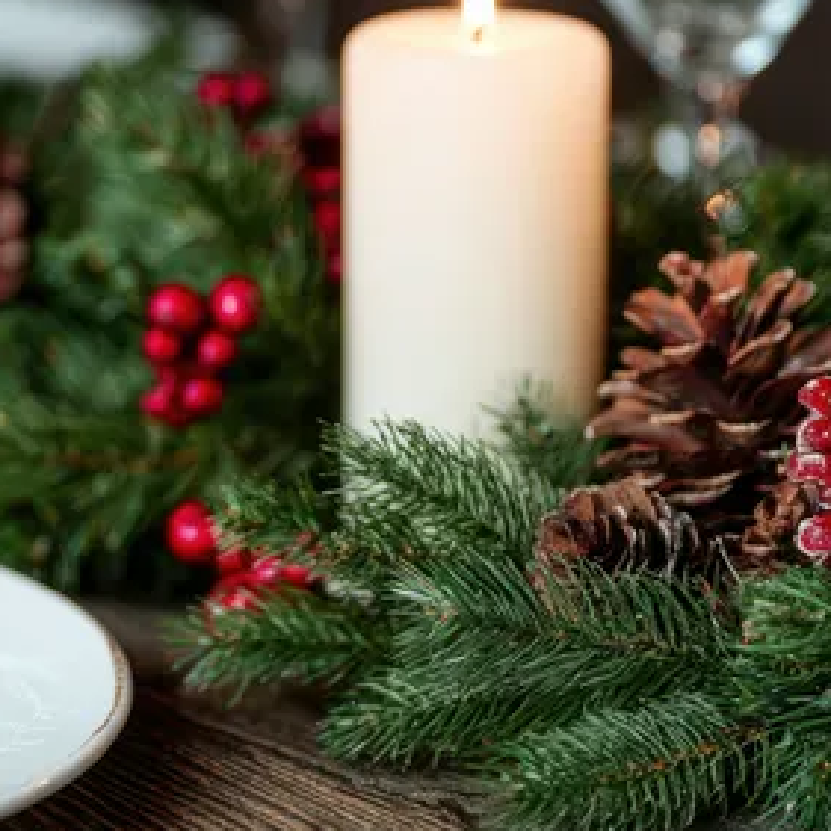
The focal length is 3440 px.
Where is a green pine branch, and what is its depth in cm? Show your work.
Position in the image: (625, 773)
Edge pixels: (495, 799), (755, 743)
Apparent size = sqrt((755 - 495)^2 + (799 - 743)^2) = 266 px
Actual size: about 6.1 cm
Distance from the camera = focal length * actual size / apparent size = 3440 * 6.1 / 266 = 78.9 cm
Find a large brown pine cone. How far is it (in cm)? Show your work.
Position in the image: (714, 385)
Edge pixels: (675, 504), (755, 255)
Apparent size = sqrt((755 - 675)^2 + (504 - 255)^2) = 262 px
Actual size: about 6.4 cm
Distance from the camera = focal length * actual size / apparent size = 3440 * 6.4 / 262 = 84.0 cm
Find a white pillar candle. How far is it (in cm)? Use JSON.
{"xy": [474, 214], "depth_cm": 86.9}
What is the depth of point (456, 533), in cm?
82.9
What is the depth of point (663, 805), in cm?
78.3
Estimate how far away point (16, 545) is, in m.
0.956
